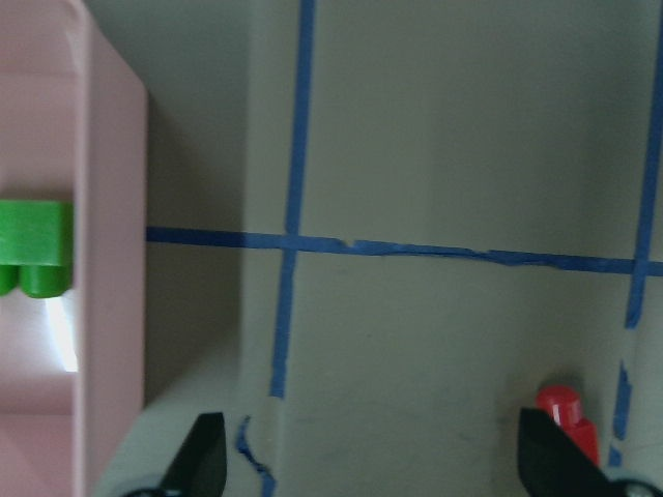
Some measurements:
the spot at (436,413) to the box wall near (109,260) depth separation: 84 mm
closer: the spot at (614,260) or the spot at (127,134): the spot at (127,134)
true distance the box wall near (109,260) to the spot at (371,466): 216 mm
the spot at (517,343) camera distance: 323 mm
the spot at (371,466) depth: 326 mm
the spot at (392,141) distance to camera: 306 mm
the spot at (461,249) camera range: 315 mm
